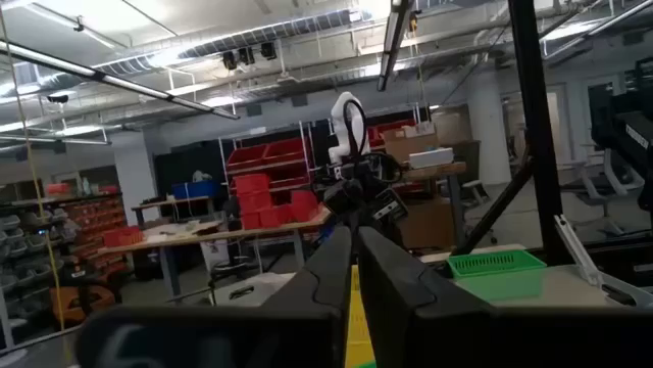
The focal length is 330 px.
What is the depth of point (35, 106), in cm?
414.7
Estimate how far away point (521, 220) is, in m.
4.232
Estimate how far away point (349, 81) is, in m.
4.971
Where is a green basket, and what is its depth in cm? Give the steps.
Location: (500, 275)
Opposite edges: (456, 280), (542, 271)
Size in pixels = √((542 − 456)² + (280 − 271)²) = 86 px
Physical size ≈ 14.7 cm
Depth = focal length × physical size ÷ size in pixels = 330 × 14.7 ÷ 86 = 56.4 cm
